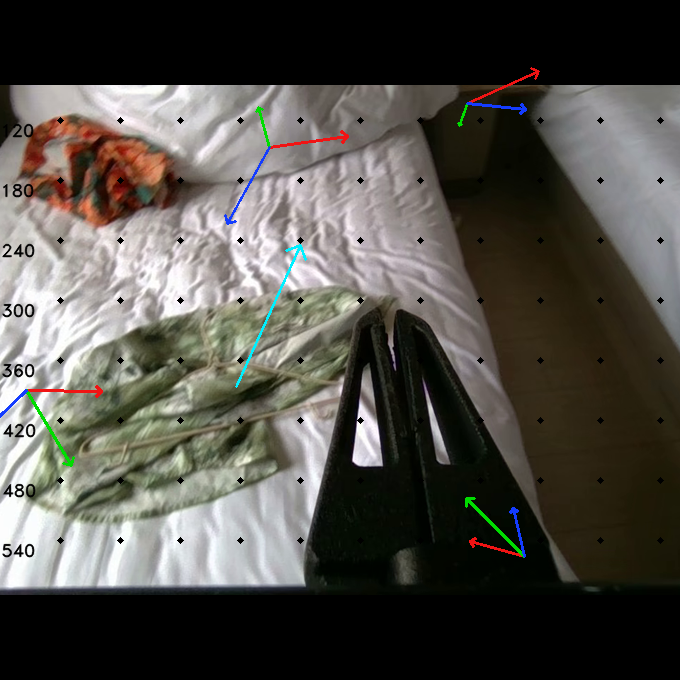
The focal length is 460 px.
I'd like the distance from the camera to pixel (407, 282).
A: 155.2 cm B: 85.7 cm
B
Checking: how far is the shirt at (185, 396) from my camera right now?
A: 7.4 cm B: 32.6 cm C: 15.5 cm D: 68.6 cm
D
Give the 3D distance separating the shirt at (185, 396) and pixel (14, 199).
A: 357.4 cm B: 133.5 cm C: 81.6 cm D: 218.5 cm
C
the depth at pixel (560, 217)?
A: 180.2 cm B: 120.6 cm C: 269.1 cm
A
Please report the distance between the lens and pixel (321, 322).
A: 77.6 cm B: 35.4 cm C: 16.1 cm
A
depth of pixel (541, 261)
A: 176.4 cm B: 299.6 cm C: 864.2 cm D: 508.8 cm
A
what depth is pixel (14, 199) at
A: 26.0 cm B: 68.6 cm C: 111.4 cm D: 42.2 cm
C
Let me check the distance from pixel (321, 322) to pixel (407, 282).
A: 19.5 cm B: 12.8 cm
A
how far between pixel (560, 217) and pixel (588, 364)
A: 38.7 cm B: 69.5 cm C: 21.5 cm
B
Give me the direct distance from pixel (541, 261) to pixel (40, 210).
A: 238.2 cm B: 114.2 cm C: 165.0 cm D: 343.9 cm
C
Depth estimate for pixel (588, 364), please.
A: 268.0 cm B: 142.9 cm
B
